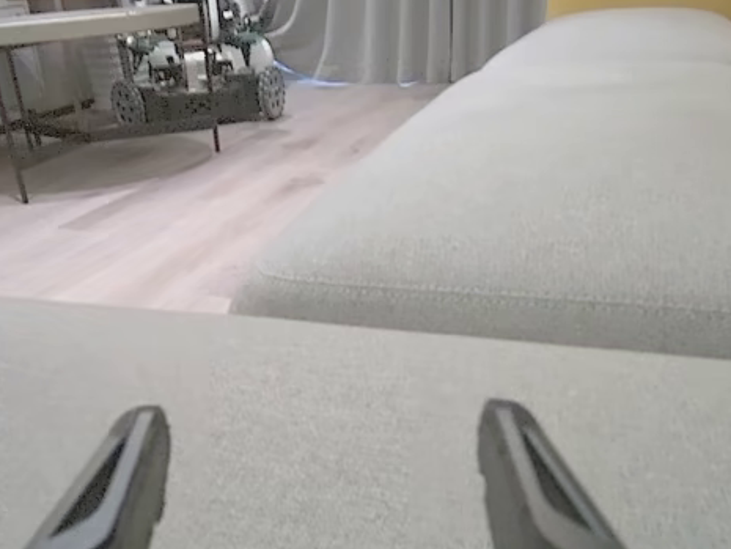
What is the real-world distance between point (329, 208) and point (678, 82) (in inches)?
26.06

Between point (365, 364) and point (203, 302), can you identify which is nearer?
point (365, 364)

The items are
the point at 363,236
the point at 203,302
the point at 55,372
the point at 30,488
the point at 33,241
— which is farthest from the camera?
the point at 33,241

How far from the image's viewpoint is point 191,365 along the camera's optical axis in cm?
37.6

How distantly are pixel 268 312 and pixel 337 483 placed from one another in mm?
352

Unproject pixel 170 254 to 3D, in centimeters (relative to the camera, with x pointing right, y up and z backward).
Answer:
(-42.1, 4.3, -167.0)

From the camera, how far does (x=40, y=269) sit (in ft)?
5.283

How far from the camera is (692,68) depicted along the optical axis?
132.0 centimetres

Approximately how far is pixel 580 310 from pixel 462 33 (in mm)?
3293

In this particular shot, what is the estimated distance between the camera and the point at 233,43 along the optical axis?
9.836 feet

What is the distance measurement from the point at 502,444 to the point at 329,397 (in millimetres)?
246

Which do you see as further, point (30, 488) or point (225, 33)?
point (225, 33)

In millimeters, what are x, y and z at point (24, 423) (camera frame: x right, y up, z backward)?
(-149, -65, -326)

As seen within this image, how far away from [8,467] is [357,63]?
369.8 centimetres

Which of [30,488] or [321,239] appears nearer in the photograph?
[30,488]

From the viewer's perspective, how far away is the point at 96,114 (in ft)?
10.559

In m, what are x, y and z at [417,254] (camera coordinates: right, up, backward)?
(0.039, 0.014, -0.605)

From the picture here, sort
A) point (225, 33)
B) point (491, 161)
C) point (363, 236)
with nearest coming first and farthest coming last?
point (363, 236)
point (491, 161)
point (225, 33)

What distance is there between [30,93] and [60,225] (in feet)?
4.881

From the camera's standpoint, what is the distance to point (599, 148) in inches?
31.06

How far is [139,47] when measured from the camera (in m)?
2.991

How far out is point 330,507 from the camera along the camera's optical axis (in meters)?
0.259

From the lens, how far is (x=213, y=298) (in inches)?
56.40
